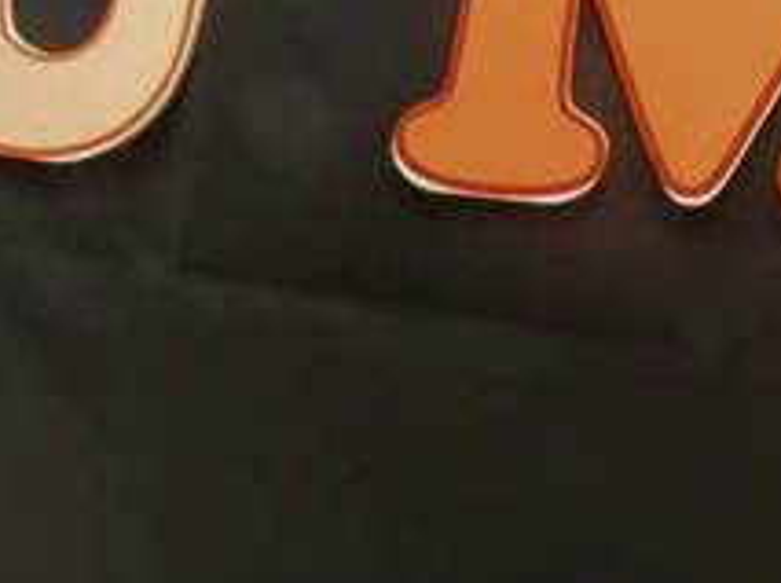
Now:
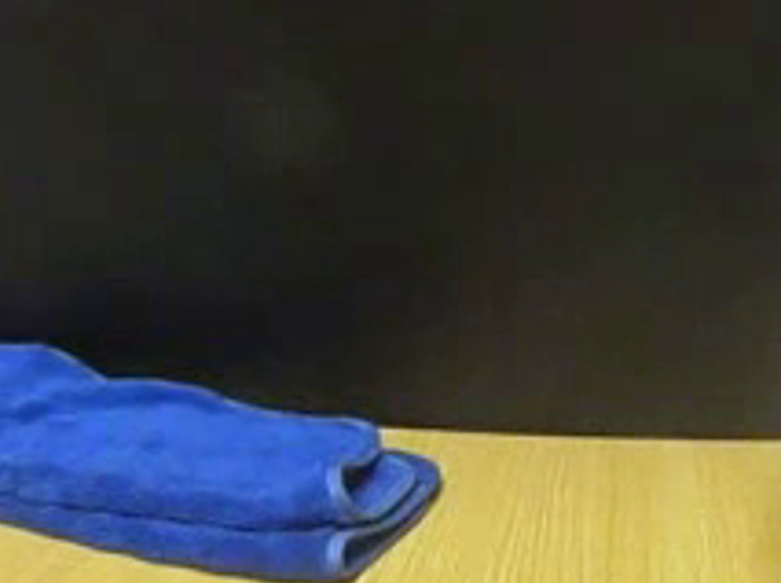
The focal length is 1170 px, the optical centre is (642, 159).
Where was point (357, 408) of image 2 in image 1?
out of view
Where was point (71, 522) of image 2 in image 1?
out of view
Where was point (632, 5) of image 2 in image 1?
out of view
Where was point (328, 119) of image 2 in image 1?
[636, 511]
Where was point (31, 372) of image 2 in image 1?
out of view
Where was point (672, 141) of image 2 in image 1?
out of view
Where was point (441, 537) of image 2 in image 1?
out of view
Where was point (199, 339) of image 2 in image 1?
out of view
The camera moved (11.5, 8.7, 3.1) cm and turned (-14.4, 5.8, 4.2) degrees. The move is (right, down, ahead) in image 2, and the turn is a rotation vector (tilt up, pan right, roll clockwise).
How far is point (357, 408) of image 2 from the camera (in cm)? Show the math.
Match in image 1: out of view, so can't triangulate
Estimated depth: about 67.4 cm
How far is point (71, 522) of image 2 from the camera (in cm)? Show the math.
Match in image 1: out of view, so can't triangulate
Estimated depth: about 49.2 cm
